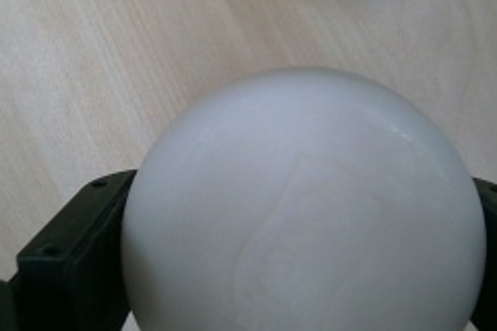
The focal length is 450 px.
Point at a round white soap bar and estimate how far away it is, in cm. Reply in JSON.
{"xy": [303, 232], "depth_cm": 6.8}
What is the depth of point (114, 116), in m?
0.16
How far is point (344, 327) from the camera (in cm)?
6.8
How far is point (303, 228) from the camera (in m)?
0.07
